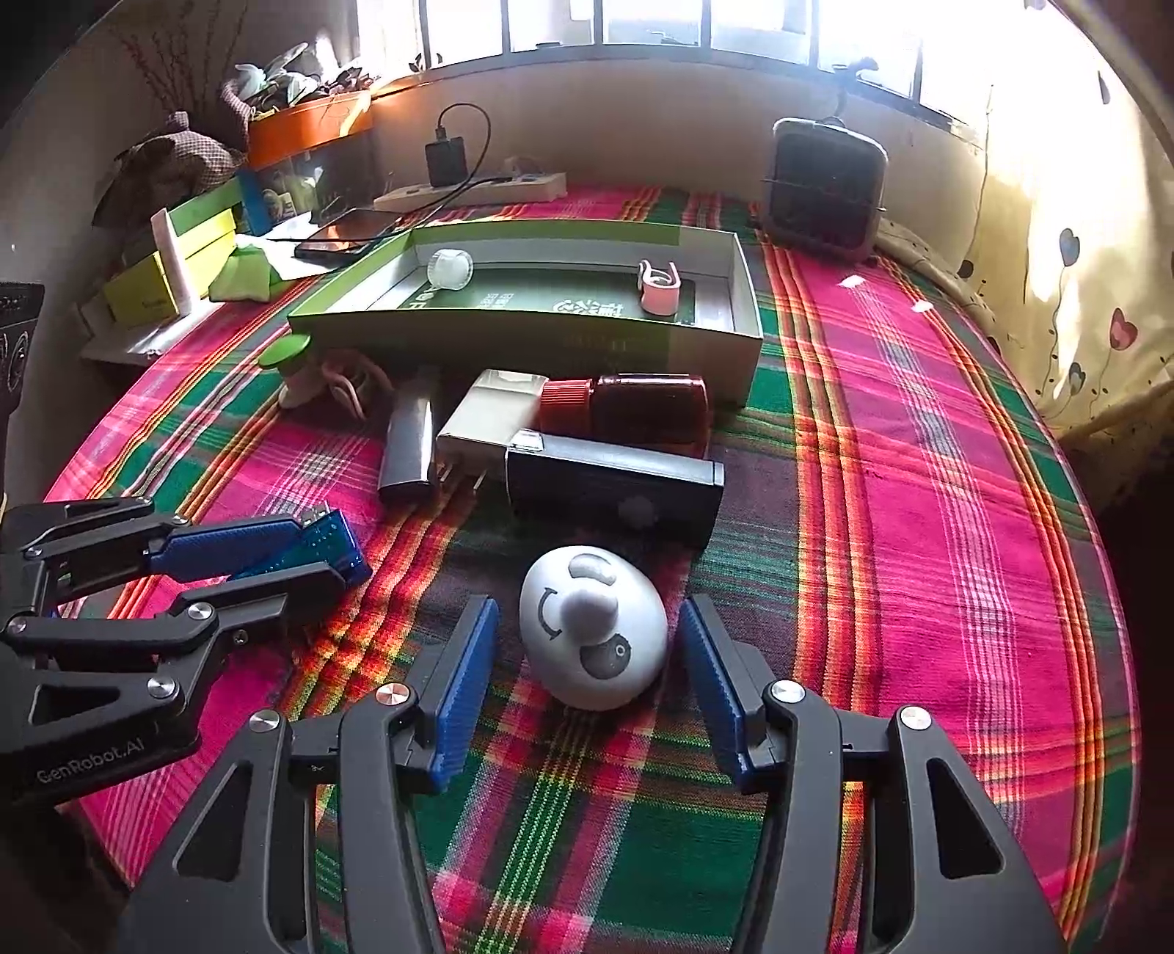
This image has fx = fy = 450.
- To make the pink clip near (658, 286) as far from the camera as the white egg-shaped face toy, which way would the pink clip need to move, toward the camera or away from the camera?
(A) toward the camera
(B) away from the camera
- A
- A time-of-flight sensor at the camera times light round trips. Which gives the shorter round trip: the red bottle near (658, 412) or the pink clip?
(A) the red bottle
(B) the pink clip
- A
